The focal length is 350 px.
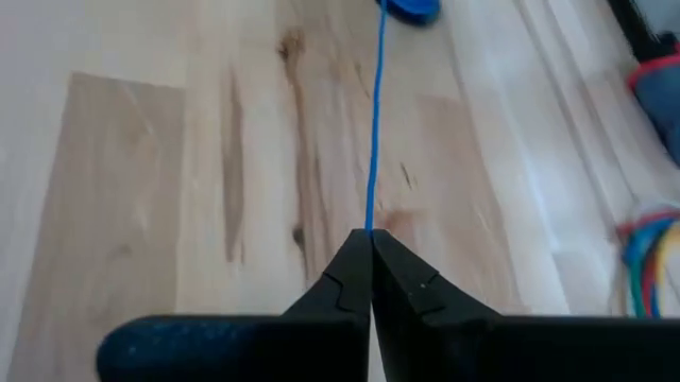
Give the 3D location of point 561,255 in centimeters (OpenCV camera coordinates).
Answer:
(14.4, 4.4, 21.8)

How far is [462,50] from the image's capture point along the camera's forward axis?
262mm

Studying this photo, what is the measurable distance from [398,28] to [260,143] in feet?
0.479

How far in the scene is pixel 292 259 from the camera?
14.9cm

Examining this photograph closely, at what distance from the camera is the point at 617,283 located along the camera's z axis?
9.07 inches

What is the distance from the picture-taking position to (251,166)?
158 millimetres

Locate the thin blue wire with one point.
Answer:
(374, 126)

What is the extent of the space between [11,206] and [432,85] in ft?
0.741

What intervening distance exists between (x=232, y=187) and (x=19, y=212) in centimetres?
7.3

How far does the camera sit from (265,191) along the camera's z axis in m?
0.156

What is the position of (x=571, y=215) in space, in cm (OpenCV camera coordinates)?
(16.4, 2.0, 23.8)

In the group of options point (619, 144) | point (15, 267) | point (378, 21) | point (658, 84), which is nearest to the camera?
point (15, 267)

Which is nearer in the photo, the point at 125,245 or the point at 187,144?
the point at 125,245

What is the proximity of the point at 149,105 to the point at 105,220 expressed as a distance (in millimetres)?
54

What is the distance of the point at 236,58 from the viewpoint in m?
0.178

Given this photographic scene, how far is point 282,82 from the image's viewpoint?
0.601 ft

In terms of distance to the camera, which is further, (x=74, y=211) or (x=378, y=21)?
(x=378, y=21)

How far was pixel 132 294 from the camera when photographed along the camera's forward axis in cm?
12.1
